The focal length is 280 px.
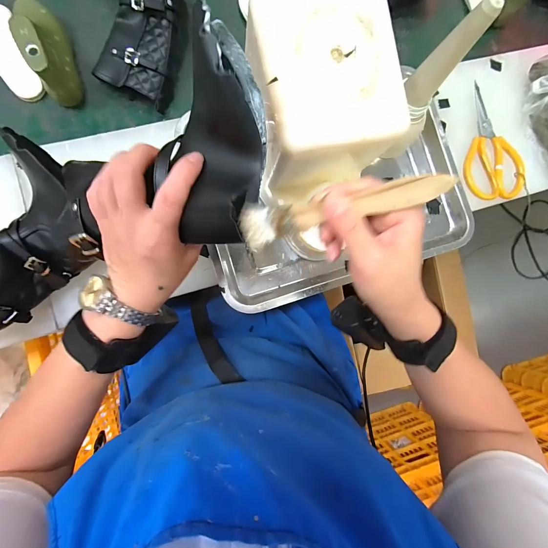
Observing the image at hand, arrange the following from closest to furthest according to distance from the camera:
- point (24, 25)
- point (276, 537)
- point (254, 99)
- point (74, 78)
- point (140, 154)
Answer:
1. point (276, 537)
2. point (140, 154)
3. point (254, 99)
4. point (24, 25)
5. point (74, 78)

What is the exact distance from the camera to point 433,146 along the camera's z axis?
43.4 cm

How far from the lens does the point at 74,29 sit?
0.437 meters

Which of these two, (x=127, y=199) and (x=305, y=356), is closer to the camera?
(x=127, y=199)

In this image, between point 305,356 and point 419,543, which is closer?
point 419,543

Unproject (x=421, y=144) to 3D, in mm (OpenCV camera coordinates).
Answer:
(231, -202, 440)

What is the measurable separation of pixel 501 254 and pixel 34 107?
1796 millimetres

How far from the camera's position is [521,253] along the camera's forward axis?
4.522 feet

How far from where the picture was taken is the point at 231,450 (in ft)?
0.563

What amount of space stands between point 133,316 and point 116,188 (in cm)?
10.5

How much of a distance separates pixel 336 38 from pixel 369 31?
1.28 inches

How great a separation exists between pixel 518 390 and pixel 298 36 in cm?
149.1

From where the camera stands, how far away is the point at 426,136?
1.437ft

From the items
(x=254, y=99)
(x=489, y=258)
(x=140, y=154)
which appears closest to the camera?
(x=140, y=154)

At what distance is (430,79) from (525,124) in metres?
0.282

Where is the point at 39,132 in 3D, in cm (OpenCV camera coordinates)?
(-35.3, -21.3, 42.3)

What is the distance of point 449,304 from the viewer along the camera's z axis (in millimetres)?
924

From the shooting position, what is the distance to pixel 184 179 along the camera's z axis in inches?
7.73

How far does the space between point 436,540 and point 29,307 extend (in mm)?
450

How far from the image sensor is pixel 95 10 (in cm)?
43.9

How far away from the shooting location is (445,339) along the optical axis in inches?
8.98

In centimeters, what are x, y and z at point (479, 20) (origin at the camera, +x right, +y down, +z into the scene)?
(19.2, -23.7, 26.3)

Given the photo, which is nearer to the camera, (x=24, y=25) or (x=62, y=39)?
(x=24, y=25)
